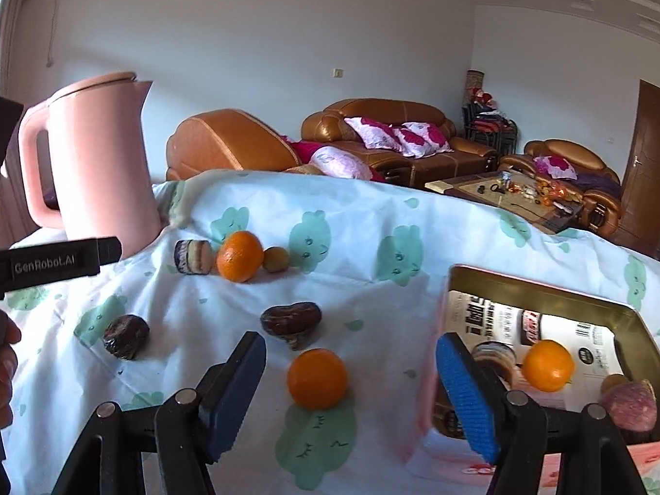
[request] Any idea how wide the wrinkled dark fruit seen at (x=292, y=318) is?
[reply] 3.1cm
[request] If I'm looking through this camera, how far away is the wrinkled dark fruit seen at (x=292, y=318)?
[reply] 19.0cm
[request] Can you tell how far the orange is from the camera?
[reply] 15.4cm
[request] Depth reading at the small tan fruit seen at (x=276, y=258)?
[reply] 27.4cm
